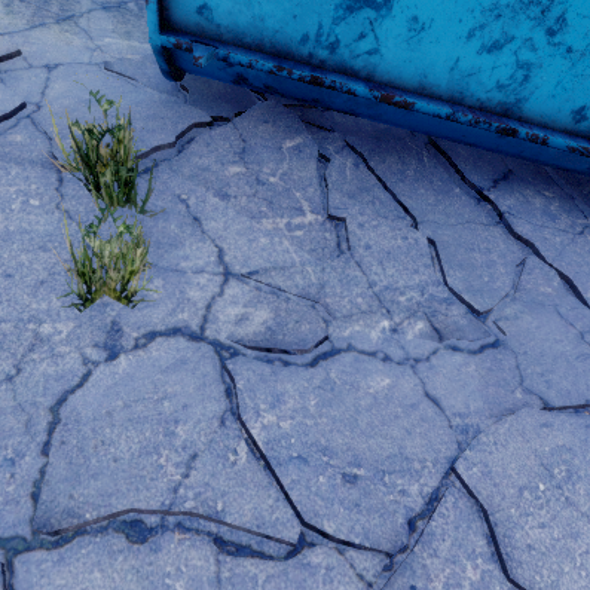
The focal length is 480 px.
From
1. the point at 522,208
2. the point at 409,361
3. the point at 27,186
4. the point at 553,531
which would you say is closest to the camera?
the point at 553,531

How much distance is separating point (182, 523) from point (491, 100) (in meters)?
2.64

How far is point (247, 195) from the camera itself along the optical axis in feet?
9.64

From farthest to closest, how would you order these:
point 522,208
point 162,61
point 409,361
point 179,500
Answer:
1. point 522,208
2. point 162,61
3. point 409,361
4. point 179,500

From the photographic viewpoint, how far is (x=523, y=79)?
8.41ft

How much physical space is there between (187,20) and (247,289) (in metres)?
1.53

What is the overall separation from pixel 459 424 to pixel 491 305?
0.81 meters

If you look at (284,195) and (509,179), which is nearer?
(284,195)

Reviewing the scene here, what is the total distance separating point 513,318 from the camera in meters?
2.61

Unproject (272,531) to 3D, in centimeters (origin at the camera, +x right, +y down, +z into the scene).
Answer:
(-7, 81, 162)

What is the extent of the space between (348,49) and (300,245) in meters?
1.10

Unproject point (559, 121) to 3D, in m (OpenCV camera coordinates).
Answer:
(1.53, -1.00, 2.70)

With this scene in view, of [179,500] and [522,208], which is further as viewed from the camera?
[522,208]

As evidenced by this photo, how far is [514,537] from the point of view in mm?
1813

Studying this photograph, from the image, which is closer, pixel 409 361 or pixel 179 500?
pixel 179 500

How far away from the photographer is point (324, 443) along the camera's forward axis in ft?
6.28

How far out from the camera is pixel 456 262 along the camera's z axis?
2835mm

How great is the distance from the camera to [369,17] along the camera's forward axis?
2.47 meters

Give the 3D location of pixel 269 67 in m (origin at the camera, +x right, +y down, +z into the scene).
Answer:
(-0.14, -1.27, 2.70)

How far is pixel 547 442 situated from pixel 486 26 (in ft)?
6.75

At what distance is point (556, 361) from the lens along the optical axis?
7.96 ft

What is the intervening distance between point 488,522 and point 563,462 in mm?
500

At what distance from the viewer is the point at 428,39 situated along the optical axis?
98.4 inches
